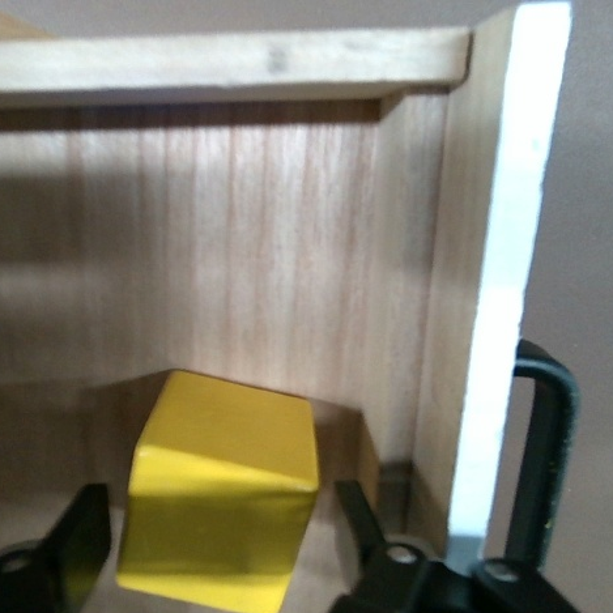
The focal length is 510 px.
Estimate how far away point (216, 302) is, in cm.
15.9
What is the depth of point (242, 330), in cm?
16.2
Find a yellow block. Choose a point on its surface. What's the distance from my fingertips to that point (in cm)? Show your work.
Where the fingertips would meet: pixel (223, 499), depth ≈ 16.4 cm
Yellow block: pixel (222, 482), depth ≈ 13.0 cm
Forward = object depth − fingertip depth = 13.0 − 16.4 = -3.4 cm
Right of the fingertips ≈ 0.2 cm
Down from the fingertips ≈ -1.7 cm
Straight-line distance = √(forward² + right² + down²) = √((-3.4)² + 0.2² + (-1.7)²) = 3.8 cm
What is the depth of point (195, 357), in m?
0.17
